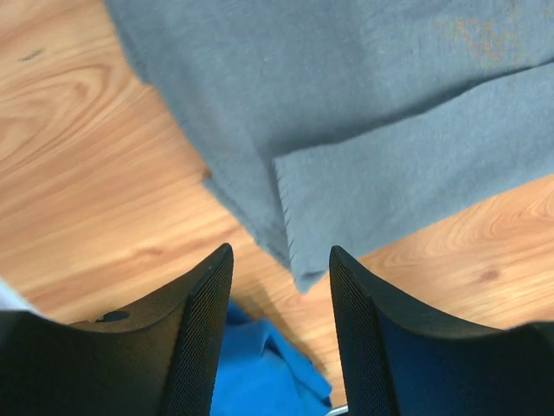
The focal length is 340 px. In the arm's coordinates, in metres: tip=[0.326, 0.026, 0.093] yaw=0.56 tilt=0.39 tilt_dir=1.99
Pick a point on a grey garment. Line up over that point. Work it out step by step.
Grey garment: at (299, 97)
Where the gripper would land: (274, 187)
Offset right in the image ≈ 0.013 m
Offset up in the image ≈ 0.055 m
Image right, in the arm's axes = (cos(yaw), sin(yaw)) = (cos(0.56), sin(0.56)) = (0.847, 0.531)
Image up, in the arm's axes = (-sin(yaw), cos(yaw)) = (-0.531, 0.847)
Move = offset right * image right + offset up * image up = 0.013 * (0.847, 0.531) + 0.055 * (-0.531, 0.847) = (-0.018, 0.053) m
New position = tip + move = (0.326, 0.026) + (-0.018, 0.053) = (0.308, 0.079) m
Length of the move = sqrt((-0.018)^2 + 0.053^2) = 0.056 m
Already lined up (within 0.02 m)? 0.056 >= 0.02, so no
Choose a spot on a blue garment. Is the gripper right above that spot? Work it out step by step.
Blue garment: at (264, 379)
Where the gripper would land: (274, 187)
Offset right in the image ≈ -0.009 m
Offset up in the image ≈ -0.144 m
Image right, in the arm's axes = (cos(yaw), sin(yaw)) = (cos(0.56), sin(0.56)) = (0.847, 0.531)
Image up, in the arm's axes = (-sin(yaw), cos(yaw)) = (-0.531, 0.847)
Move = offset right * image right + offset up * image up = -0.009 * (0.847, 0.531) + (-0.144) * (-0.531, 0.847) = (0.069, -0.127) m
New position = tip + move = (0.326, 0.026) + (0.069, -0.127) = (0.395, -0.101) m
Length of the move = sqrt(0.069^2 + (-0.127)^2) = 0.145 m
Lined up (within 0.02 m)? 0.145 >= 0.02, so no
